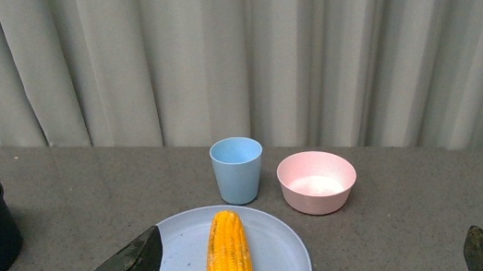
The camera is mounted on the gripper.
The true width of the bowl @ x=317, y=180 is 11.3cm.
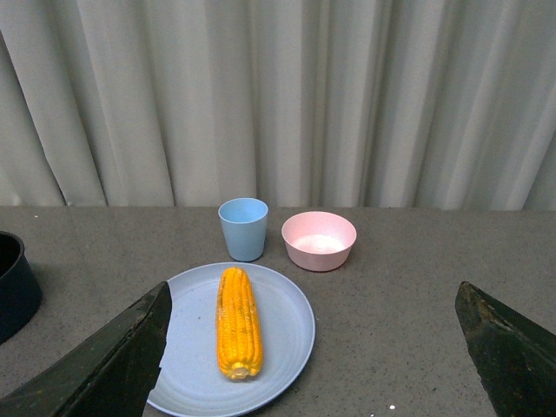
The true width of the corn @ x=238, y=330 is 4.8cm.
